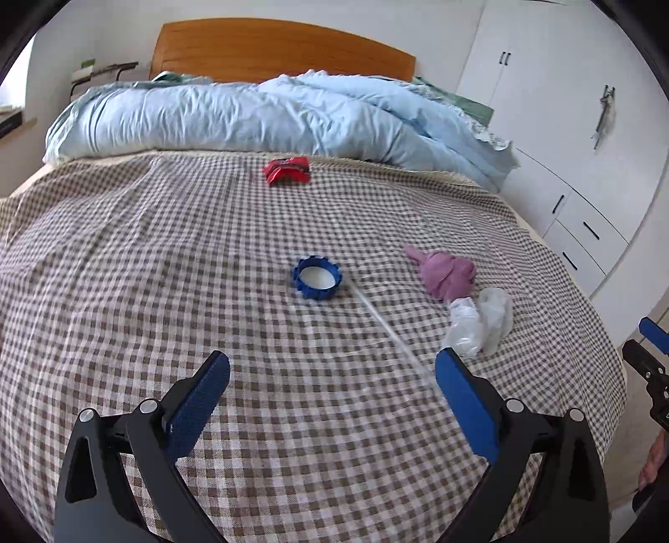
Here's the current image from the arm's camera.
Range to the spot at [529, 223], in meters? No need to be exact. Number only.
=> 1.10
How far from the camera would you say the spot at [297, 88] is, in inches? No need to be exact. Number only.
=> 23
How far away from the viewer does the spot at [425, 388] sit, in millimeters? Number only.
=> 223
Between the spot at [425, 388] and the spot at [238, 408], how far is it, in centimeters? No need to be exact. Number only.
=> 17
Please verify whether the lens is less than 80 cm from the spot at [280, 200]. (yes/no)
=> Yes
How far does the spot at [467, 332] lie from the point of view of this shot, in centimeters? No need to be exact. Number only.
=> 26
